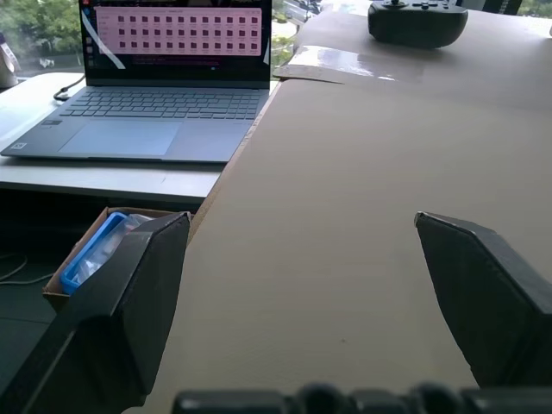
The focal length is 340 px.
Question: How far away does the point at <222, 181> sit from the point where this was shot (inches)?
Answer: I'd say 7.4 inches.

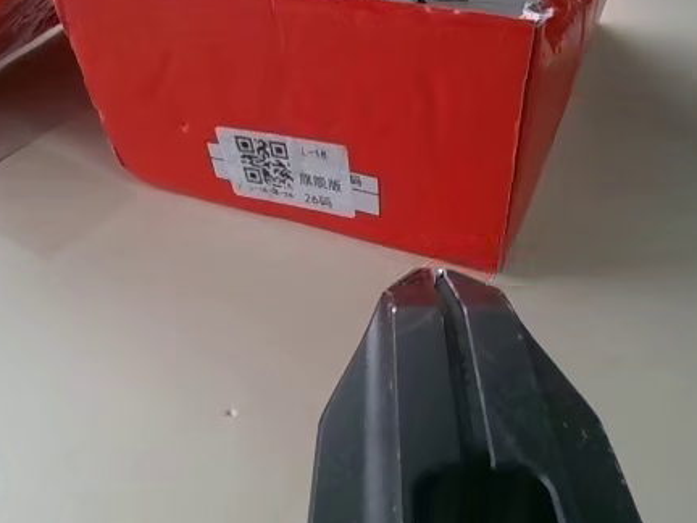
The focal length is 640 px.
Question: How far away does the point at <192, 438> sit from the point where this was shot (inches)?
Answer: I'd say 6.4 inches.

